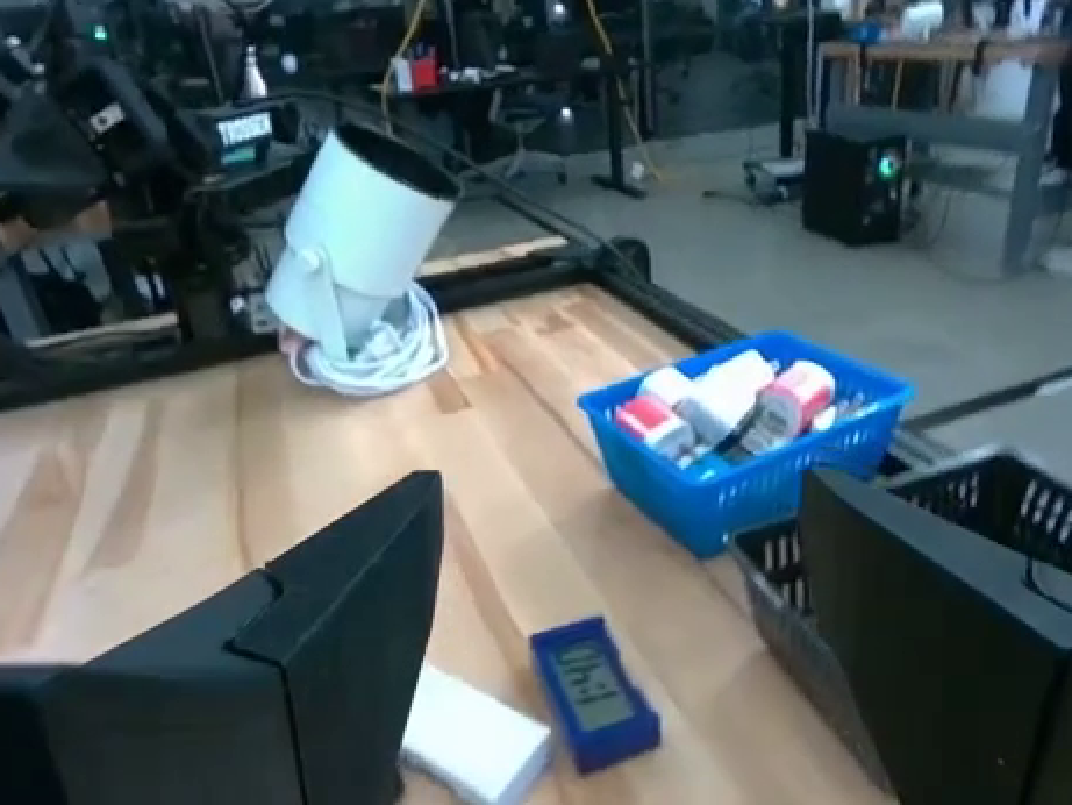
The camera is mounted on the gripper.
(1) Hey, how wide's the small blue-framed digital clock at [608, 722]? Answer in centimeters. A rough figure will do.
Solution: 3 cm
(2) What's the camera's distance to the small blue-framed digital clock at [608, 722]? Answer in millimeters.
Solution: 289 mm
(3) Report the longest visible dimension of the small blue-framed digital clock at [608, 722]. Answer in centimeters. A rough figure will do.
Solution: 6 cm
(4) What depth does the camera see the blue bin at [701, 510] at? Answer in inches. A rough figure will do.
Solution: 14 in
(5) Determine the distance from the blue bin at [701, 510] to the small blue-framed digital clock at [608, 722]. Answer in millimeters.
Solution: 110 mm
